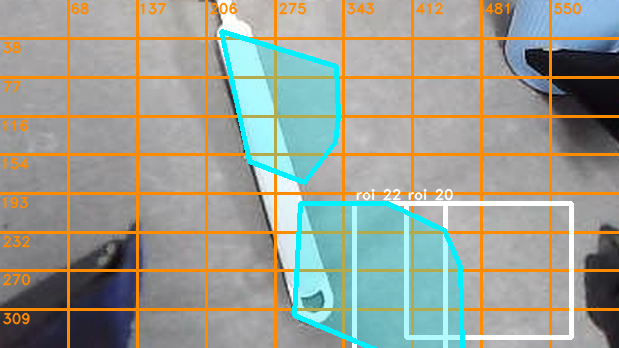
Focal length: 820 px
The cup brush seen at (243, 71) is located twelve inches from the end effector's fingertips.
